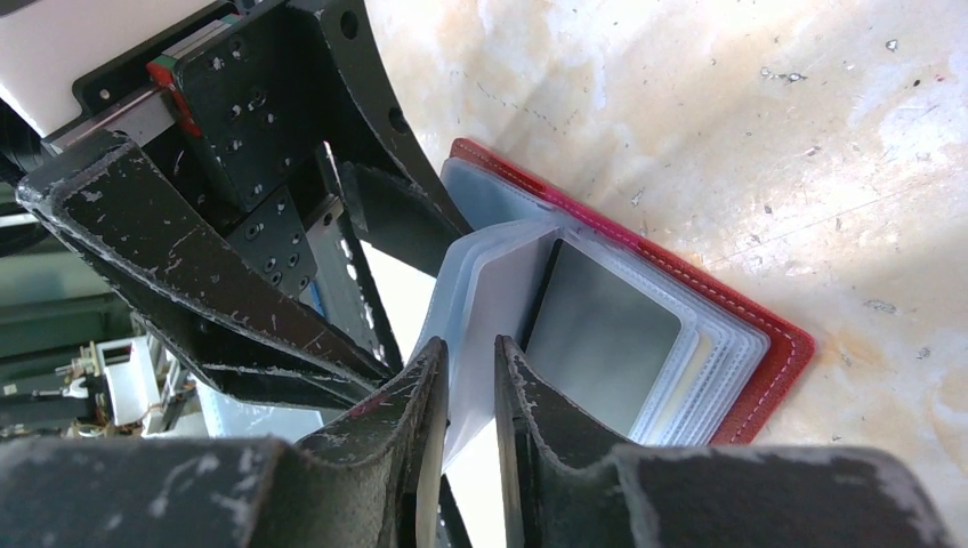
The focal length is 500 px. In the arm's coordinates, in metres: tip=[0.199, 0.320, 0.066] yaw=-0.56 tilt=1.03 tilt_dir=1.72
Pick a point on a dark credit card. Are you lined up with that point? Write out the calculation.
Dark credit card: at (605, 331)
Spot straight below the gripper: (555, 322)
Offset right in the picture: about 0.021 m
Offset up in the picture: about 0.002 m
Picture right, in the arm's axes = (cos(yaw), sin(yaw)) = (cos(-0.56), sin(-0.56)) = (0.847, -0.531)
Picture up, in the arm's axes = (-sin(yaw), cos(yaw)) = (0.531, 0.847)
Move = offset right * picture right + offset up * picture up = 0.021 * (0.847, -0.531) + 0.002 * (0.531, 0.847) = (0.019, -0.009) m
New position = tip + move = (0.199, 0.320) + (0.019, -0.009) = (0.218, 0.311) m
Distance to move = sqrt(0.019^2 + (-0.009)^2) = 0.021 m
Lined up (within 0.02 m)? 0.021 >= 0.02, so no
